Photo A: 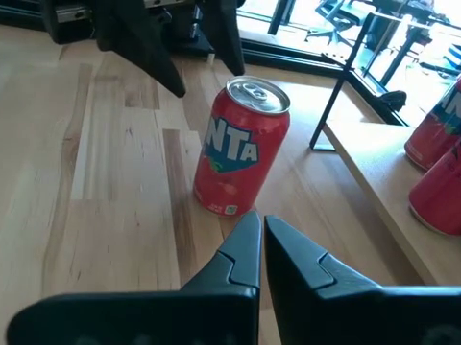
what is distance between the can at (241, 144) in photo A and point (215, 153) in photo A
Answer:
Roughly 2.7 centimeters.
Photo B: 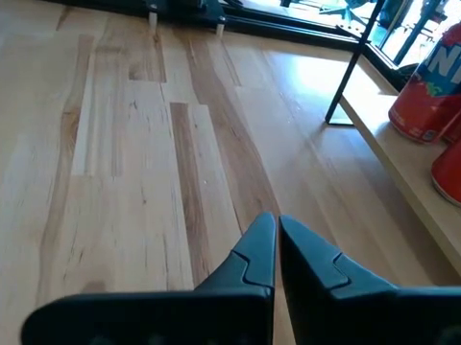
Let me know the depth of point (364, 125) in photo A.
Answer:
Roughly 42.9 centimeters.
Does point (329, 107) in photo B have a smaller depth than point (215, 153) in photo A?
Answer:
No.
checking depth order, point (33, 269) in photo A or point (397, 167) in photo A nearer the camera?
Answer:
Point (33, 269) in photo A.
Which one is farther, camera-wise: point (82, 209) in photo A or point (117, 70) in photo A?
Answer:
Point (117, 70) in photo A.
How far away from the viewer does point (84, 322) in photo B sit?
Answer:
Roughly 3.6 centimeters.
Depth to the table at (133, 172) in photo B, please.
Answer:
Roughly 28.2 centimeters.
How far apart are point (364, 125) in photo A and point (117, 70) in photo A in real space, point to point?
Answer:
Roughly 36.3 centimeters.
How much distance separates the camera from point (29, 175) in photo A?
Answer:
Roughly 28.6 centimeters.
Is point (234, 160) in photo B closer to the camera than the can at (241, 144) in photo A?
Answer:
No.
